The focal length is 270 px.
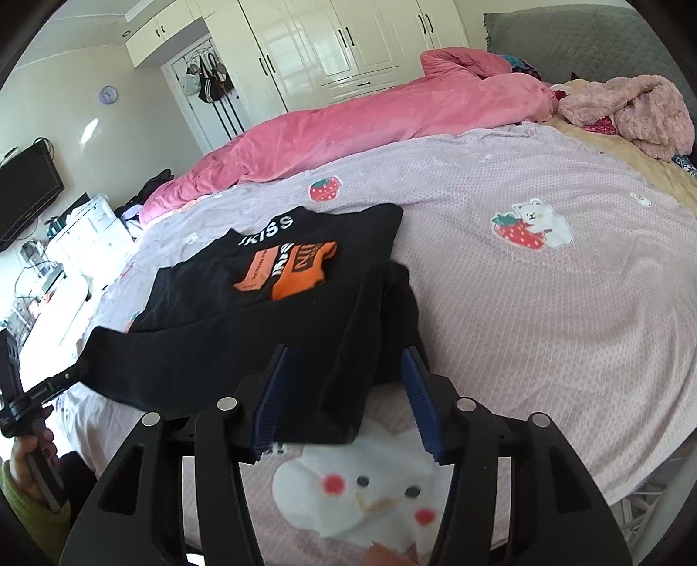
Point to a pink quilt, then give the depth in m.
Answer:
(370,126), 0.459 m

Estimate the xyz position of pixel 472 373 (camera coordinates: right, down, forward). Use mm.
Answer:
(76, 53, 143)

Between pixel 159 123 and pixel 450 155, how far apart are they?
333.5 cm

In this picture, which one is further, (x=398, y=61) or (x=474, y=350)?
(x=398, y=61)

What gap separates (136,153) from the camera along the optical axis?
1.793 metres

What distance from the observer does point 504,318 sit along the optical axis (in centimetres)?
16.5

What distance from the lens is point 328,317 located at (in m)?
0.168

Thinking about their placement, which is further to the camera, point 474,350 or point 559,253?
point 559,253

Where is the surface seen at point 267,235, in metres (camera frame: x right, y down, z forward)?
(-0.115, -0.074, 0.374)

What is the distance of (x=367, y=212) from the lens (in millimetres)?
304

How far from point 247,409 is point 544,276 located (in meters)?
0.231

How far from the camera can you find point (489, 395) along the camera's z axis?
0.425 feet

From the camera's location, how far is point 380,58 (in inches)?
72.88

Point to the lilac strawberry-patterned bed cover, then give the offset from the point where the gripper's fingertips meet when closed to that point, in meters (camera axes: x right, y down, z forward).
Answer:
(544, 304), offset (0.149, -0.022, 0.033)

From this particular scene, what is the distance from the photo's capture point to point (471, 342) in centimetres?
15.9

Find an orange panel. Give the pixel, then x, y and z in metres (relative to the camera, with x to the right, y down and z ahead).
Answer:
[285, 270], at (-0.064, -0.017, 0.281)

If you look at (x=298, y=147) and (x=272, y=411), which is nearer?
(x=272, y=411)

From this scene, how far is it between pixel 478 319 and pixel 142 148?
3.137 m

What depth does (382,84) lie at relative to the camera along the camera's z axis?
2044 millimetres

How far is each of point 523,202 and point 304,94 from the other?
2645 millimetres
